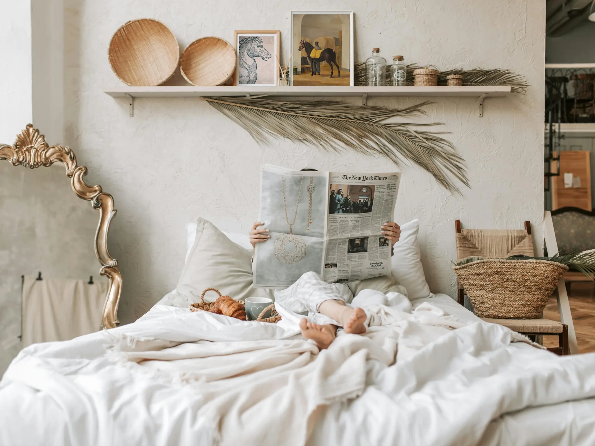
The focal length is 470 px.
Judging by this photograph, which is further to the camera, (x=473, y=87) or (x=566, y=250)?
(x=566, y=250)

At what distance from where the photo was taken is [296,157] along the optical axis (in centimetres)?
242

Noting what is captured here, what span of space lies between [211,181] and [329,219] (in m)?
0.91

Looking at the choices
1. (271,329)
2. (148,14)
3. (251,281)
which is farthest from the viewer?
(148,14)

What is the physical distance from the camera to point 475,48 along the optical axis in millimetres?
2367

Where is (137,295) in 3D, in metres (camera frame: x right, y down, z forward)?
(-0.85, 0.38, 2.49)

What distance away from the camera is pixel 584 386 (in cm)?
91

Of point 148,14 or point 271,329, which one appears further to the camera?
point 148,14

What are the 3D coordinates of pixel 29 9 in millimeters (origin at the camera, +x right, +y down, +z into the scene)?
(-1301, -1040, 2271)

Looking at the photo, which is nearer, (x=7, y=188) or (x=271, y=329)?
(x=271, y=329)

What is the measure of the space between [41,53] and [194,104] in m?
0.79

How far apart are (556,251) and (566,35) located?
1435mm

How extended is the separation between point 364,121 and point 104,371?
180 cm

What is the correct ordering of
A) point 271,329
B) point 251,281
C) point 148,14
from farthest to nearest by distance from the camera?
point 148,14 > point 251,281 > point 271,329

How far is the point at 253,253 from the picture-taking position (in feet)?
6.13

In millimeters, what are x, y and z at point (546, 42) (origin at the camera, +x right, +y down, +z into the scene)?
(1532, -1112, 2871)

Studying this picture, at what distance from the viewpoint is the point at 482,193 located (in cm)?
238

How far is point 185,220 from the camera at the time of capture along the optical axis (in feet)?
8.06

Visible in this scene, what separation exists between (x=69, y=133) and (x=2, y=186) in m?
0.45

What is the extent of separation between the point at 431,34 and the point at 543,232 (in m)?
1.16

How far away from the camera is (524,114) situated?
7.77 feet

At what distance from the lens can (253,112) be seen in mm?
2406

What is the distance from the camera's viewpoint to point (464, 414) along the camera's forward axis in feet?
2.70
